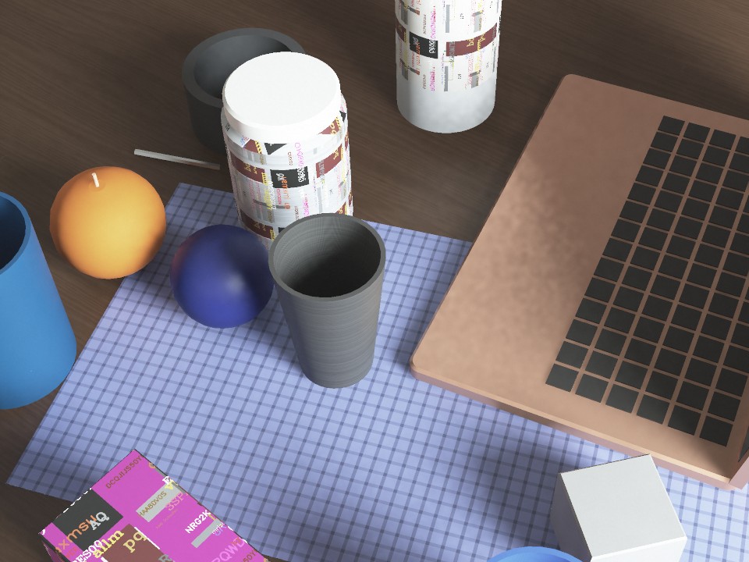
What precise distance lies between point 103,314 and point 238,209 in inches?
4.50

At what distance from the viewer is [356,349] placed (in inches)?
26.86

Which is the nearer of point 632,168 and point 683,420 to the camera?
point 683,420

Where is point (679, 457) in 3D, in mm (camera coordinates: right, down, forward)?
(177, 102, 661)

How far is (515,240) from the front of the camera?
0.773m

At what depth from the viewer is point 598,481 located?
1.992ft

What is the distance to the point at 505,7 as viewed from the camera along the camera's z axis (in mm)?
958

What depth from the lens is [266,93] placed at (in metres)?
0.713

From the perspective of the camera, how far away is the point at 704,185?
2.624 feet

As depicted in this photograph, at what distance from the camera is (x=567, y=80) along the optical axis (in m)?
0.878

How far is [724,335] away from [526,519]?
17.9cm

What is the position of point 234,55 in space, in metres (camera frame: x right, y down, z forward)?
(-0.108, -0.174, 0.880)

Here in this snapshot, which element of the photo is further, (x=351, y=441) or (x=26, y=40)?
(x=26, y=40)

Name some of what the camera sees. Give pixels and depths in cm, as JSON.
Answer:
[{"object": "cup", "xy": [330, 272], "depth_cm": 70.4}, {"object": "jar", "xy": [285, 142], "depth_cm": 70.2}]

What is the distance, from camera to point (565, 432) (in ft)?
2.258

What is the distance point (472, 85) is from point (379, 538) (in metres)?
0.349

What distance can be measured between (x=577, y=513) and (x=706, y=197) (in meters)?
0.294

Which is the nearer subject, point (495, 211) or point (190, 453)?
point (190, 453)
